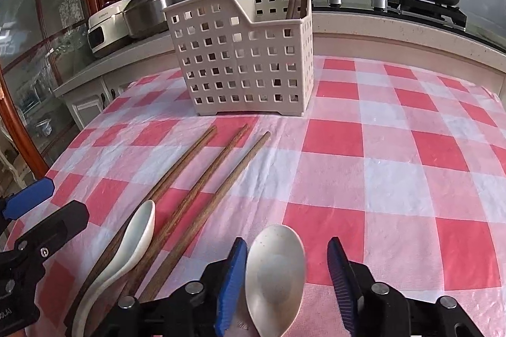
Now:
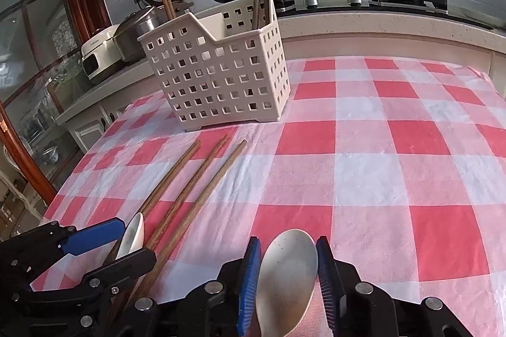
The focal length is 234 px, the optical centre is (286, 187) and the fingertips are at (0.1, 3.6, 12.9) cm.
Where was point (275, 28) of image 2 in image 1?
[310, 21]
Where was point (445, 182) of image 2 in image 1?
[465, 198]
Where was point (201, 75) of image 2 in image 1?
[228, 57]
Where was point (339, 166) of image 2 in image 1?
[368, 171]
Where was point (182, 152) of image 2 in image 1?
[196, 137]
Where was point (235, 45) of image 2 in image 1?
[270, 31]
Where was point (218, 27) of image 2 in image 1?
[249, 10]
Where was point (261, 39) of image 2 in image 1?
[301, 29]
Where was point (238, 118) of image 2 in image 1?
[260, 108]
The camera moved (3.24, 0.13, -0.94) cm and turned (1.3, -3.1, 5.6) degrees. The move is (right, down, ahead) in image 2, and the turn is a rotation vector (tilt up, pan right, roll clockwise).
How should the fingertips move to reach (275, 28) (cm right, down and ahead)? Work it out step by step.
Same point in image 1: (310, 21)
Lens distortion: too large to triangulate
Depth ~ 22.5 cm
Right of the camera ~ -1.3 cm
Down from the camera ~ -18.5 cm
Offset = (right, down, depth) - fingertips = (-1.3, -18.5, 22.5) - (0.1, 3.6, 12.9) = (-1.4, -22.1, 9.6) cm
Would the fingertips close on that exact spot? no
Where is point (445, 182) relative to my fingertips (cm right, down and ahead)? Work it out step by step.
Same point in image 1: (465, 198)
Lens distortion: too large to triangulate
Depth ~ 15.6 cm
Right of the camera ~ 12.8 cm
Down from the camera ~ -0.4 cm
Offset = (right, down, depth) - fingertips = (12.8, -0.4, 15.6) - (0.1, 3.6, 12.9) = (12.7, -4.0, 2.7) cm
Would the fingertips close on that exact spot? no
